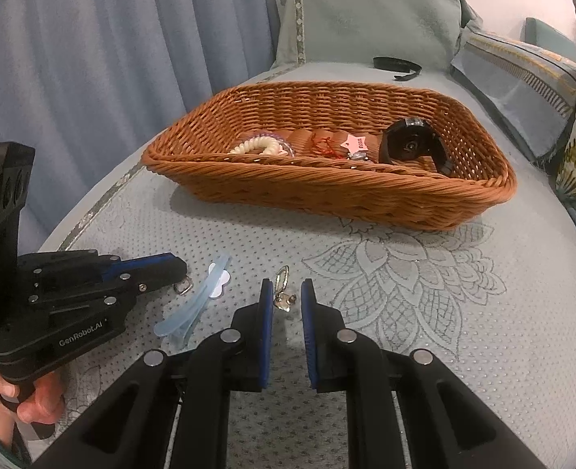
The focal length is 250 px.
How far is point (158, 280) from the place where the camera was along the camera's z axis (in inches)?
5.64

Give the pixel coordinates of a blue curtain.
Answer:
[86, 66]

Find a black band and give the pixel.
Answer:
[396, 64]

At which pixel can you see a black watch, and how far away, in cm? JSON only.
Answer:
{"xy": [410, 147], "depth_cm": 18.5}

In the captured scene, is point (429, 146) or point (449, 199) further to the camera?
point (429, 146)

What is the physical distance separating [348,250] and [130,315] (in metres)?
0.166

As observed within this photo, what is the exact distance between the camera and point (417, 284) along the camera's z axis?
0.141 metres

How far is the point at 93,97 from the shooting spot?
1.124 feet

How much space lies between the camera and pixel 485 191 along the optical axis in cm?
10.4

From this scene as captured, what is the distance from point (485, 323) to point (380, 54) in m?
1.000

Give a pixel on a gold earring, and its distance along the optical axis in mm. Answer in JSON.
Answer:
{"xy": [282, 291], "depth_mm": 139}

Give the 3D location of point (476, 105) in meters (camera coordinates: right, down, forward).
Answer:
(0.456, -0.305, 0.410)

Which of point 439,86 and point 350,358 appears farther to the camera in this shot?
point 439,86

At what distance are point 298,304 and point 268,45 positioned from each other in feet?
3.702

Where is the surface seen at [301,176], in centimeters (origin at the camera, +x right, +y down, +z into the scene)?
(0.7, -3.1, 13.3)

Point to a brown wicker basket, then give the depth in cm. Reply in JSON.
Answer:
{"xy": [329, 196], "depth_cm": 16.1}

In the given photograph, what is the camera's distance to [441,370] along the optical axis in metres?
0.057

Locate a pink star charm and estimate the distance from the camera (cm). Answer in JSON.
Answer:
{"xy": [355, 143], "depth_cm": 19.6}

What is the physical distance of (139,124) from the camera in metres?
0.507

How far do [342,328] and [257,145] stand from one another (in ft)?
0.572

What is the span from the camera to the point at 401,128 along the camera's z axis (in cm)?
17.1

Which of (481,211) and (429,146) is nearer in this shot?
(481,211)

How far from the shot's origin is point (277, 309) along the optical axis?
0.144 m
